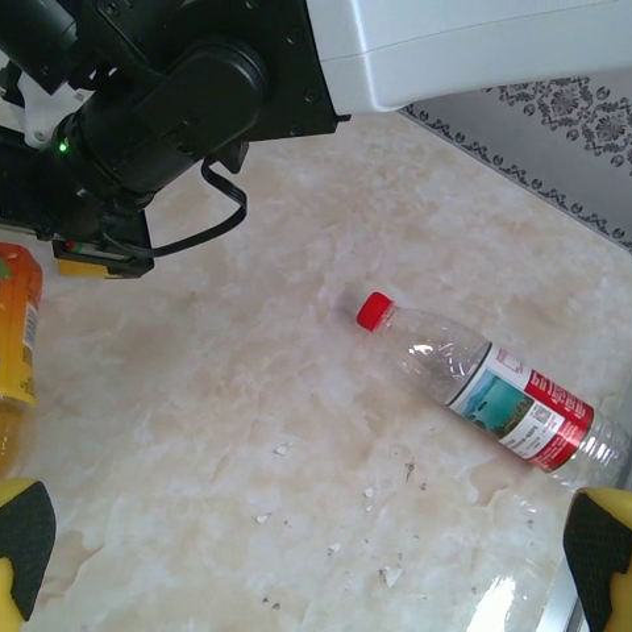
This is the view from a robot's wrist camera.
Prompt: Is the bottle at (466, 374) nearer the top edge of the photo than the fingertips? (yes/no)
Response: Yes.

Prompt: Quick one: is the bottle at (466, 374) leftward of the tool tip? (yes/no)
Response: No.

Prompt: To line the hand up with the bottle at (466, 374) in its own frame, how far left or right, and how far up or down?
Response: Right: 120 millimetres, then down: 138 millimetres.

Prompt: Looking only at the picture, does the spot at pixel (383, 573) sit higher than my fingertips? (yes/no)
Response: No.

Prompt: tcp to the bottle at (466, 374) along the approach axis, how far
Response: 267 millimetres.

